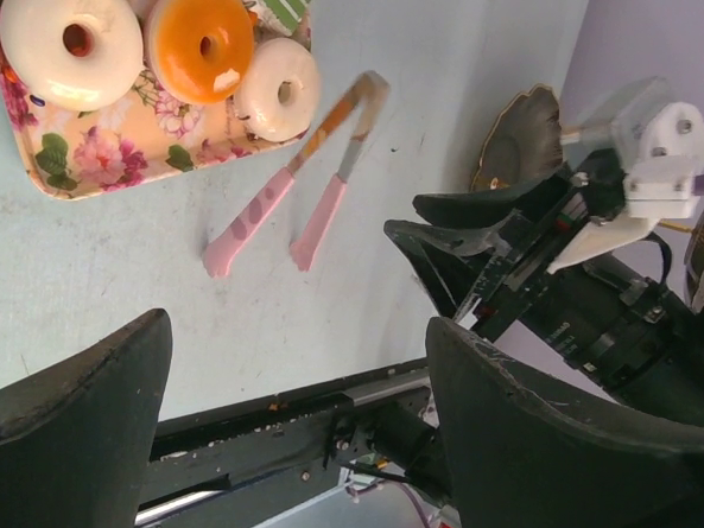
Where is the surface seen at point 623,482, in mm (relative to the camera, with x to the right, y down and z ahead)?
(31, 25, 61)

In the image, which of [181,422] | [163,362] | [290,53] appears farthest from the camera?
[181,422]

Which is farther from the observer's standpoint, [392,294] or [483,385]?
[392,294]

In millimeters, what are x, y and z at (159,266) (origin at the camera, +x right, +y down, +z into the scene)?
(-138, 2, 353)

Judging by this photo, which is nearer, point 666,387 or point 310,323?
point 666,387

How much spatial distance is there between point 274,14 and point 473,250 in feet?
0.667

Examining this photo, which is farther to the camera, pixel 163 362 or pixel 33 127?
pixel 33 127

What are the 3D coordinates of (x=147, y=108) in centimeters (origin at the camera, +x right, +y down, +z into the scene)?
(-12.8, -9.8, 30.9)

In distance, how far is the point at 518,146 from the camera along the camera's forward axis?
2.291ft

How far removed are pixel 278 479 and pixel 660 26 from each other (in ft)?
2.541

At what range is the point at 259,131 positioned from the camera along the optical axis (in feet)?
1.142

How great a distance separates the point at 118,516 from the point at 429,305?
586 millimetres

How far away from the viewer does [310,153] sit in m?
0.431

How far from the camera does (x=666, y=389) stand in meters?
0.244

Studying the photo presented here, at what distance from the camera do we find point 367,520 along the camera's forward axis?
71.8 cm

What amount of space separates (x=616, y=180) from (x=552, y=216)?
0.050 meters

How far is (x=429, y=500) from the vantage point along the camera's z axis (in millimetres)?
562

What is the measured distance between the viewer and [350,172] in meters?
0.465

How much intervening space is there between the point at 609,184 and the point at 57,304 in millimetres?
305

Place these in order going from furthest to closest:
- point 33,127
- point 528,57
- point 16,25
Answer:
1. point 528,57
2. point 33,127
3. point 16,25

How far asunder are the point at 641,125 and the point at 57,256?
30.8 centimetres

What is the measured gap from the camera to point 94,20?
0.244 meters

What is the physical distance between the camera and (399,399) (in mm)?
665
